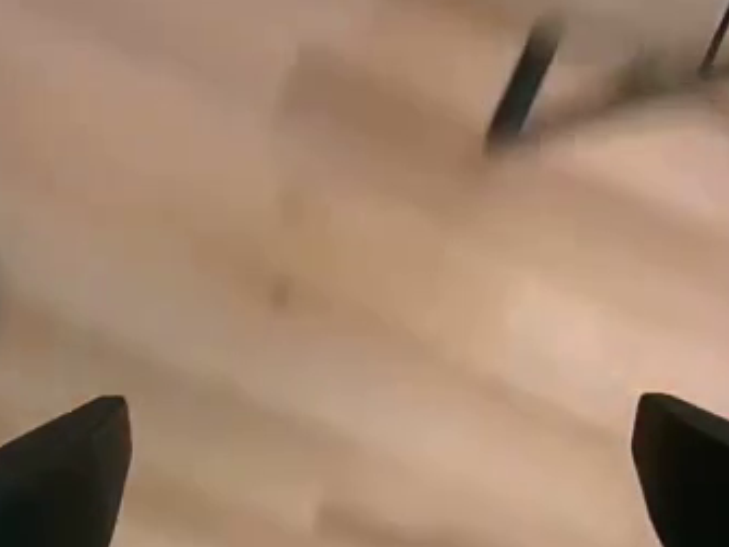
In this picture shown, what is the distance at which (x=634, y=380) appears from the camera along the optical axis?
29.1 centimetres

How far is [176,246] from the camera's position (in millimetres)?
279

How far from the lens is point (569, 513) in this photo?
0.296 meters

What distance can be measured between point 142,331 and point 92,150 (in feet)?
0.240

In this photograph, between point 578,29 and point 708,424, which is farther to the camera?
point 578,29

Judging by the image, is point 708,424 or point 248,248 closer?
point 708,424

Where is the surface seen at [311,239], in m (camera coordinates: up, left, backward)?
(0.013, 0.021, -0.280)

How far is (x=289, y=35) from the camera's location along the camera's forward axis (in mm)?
272

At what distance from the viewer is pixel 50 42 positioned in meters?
0.269

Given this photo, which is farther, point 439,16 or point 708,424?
point 439,16

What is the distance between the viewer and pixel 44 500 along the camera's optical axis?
0.077m

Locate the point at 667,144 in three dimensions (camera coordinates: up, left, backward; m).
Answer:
(0.049, -0.116, -0.281)

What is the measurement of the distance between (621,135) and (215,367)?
0.603 feet

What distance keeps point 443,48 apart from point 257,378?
148 mm

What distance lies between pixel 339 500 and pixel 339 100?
162 millimetres

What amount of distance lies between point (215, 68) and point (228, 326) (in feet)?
0.328

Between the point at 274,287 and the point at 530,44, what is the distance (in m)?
0.135

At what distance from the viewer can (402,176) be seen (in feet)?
0.916

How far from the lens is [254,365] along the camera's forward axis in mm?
285

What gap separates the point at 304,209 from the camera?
279 mm

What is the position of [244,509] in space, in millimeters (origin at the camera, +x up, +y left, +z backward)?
(-99, 51, -291)
